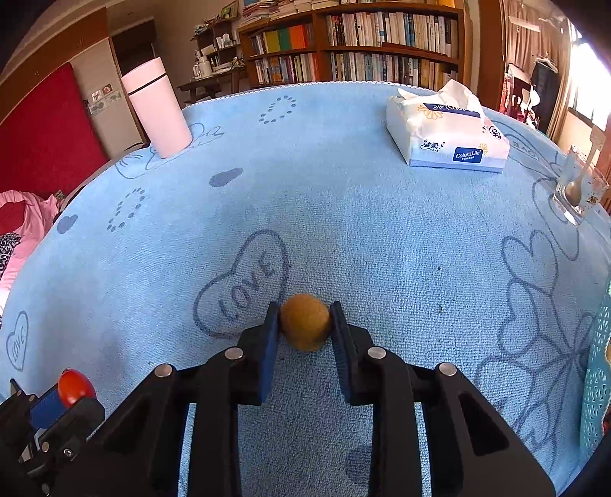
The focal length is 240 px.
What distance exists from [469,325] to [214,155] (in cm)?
30.0

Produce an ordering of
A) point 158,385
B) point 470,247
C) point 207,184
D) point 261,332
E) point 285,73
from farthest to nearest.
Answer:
point 285,73, point 207,184, point 470,247, point 261,332, point 158,385

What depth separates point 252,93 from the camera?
0.340 metres

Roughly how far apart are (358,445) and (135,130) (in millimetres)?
3861

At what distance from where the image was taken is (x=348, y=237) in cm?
15.5

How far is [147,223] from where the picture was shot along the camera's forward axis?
0.192 meters

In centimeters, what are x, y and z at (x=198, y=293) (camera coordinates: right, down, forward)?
(-6.9, 2.9, 14.4)

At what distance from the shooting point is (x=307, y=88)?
31.0cm

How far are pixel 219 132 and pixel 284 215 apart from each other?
0.758 ft

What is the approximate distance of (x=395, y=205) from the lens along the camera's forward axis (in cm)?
16.7

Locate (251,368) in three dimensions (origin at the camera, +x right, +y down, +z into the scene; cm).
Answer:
(-1.8, 4.1, 7.3)

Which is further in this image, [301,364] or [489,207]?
[489,207]

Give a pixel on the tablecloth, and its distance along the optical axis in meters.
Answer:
(244, 283), 0.145 meters

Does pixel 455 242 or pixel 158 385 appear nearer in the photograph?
pixel 158 385

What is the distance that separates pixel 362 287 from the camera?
133mm

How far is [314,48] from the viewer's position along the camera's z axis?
40.63 inches

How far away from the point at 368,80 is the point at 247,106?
3.537ft

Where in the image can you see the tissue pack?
(447, 130)

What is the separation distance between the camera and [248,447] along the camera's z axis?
0.278 feet
